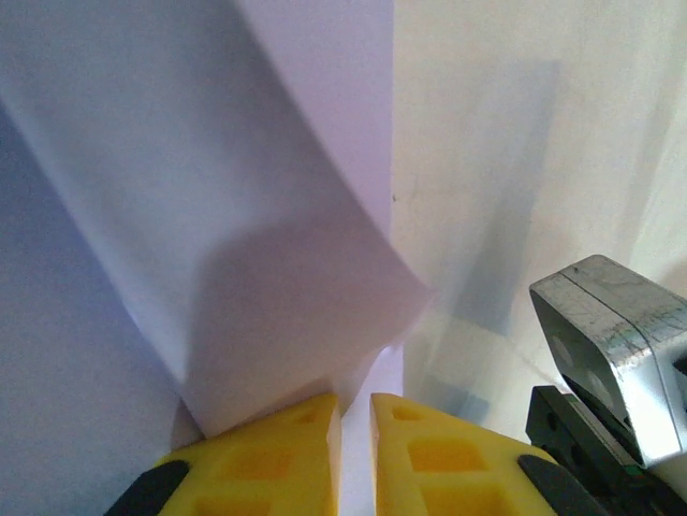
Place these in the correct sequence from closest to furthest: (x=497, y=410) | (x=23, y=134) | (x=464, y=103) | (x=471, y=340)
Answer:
(x=23, y=134) → (x=464, y=103) → (x=471, y=340) → (x=497, y=410)

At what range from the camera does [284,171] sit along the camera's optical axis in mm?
70

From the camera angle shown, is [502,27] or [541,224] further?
[541,224]

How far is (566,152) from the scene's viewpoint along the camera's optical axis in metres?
0.203

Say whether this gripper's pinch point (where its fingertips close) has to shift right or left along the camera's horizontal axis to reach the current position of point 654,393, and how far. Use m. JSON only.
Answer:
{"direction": "right", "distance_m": 0.067}

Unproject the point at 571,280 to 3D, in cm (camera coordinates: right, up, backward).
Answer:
(6.2, -0.6, -11.5)

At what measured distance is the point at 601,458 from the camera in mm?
130

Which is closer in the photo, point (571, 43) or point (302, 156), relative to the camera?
point (302, 156)

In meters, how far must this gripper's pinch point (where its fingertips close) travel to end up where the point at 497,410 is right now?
0.166

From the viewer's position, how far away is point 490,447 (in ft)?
0.217

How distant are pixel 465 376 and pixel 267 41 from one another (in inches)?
5.91

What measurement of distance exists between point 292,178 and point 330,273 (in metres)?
0.022

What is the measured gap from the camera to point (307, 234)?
0.078 meters

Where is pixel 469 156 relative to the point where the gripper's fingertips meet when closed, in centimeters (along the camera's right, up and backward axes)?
(3.6, 6.5, -3.1)

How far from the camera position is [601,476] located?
125mm

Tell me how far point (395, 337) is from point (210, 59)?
3.14 inches

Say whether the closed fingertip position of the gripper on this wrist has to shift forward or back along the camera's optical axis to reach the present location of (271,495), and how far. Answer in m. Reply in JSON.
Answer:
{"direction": "back", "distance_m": 0.037}

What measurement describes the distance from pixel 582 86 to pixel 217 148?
0.652 feet

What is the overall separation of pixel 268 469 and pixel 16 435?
3.3 cm

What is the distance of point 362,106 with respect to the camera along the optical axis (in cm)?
8.0

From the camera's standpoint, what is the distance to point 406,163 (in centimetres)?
9.9

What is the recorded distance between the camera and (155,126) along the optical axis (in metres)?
0.052

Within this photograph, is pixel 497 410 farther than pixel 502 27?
Yes

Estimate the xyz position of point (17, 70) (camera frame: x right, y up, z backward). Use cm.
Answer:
(-3.2, 1.8, -4.1)

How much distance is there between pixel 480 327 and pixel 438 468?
0.357ft

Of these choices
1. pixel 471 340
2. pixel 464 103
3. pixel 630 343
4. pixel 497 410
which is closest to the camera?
pixel 630 343

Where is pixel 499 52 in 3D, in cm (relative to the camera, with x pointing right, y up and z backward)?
(4.6, 6.0, -12.3)
